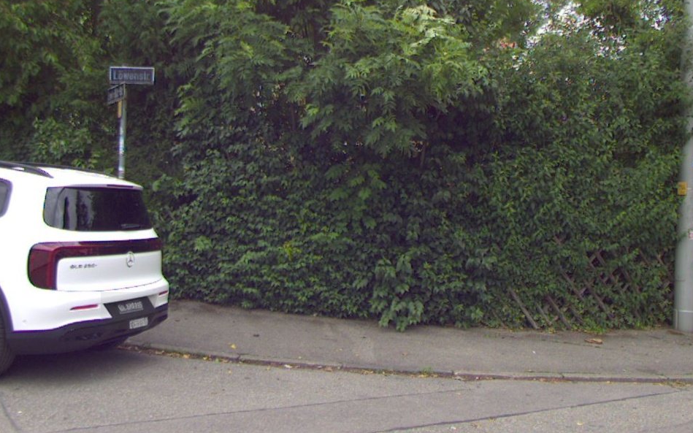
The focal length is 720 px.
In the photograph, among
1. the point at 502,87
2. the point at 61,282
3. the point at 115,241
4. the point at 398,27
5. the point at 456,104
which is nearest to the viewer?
the point at 61,282

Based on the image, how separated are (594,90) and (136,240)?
217 inches

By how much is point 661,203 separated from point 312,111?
14.0ft

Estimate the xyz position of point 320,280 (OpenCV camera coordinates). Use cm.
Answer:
(-33, 73, 858)

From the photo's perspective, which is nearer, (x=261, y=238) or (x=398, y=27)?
(x=398, y=27)

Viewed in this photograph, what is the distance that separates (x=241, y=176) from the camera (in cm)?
867

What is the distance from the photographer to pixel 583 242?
29.3 ft

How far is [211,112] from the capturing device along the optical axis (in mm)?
8987

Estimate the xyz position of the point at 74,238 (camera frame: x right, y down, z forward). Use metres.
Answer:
(-2.08, 0.16, 5.35)

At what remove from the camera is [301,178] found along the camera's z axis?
28.2 ft

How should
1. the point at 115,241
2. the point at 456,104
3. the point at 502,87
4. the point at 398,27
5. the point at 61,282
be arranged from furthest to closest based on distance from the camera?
the point at 456,104, the point at 502,87, the point at 398,27, the point at 115,241, the point at 61,282

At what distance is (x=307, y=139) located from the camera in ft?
29.2

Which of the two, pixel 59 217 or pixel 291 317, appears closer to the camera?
pixel 59 217

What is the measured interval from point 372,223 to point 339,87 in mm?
1620

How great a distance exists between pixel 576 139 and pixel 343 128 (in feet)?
8.93

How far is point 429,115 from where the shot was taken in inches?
327

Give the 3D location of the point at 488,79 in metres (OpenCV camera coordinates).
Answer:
(1.54, -1.45, 7.99)

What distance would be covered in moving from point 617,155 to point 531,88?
138 centimetres

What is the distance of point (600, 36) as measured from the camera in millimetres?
9034

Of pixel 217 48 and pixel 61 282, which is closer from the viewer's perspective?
pixel 61 282

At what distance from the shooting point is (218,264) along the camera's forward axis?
859 centimetres

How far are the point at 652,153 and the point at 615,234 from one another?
3.32ft

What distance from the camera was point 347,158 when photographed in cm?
862
